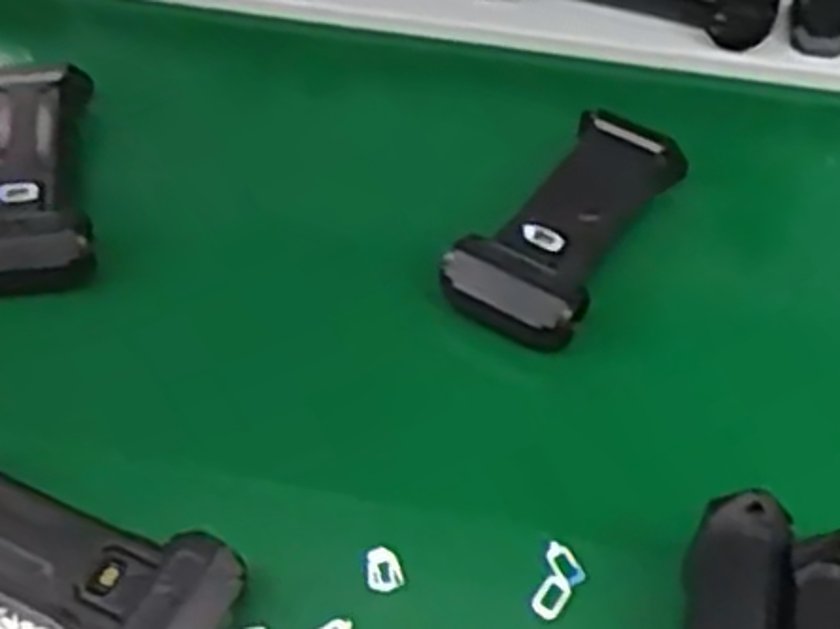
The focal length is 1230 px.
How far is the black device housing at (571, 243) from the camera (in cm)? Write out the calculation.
Opposite edges: (629, 120), (485, 327)
Actual size ≈ 13.5 cm
Apparent size = sqrt((629 - 485)^2 + (327 - 120)^2) = 252 px
Depth = focal length * actual size / apparent size = 1230 * 13.5 / 252 = 65.9 cm
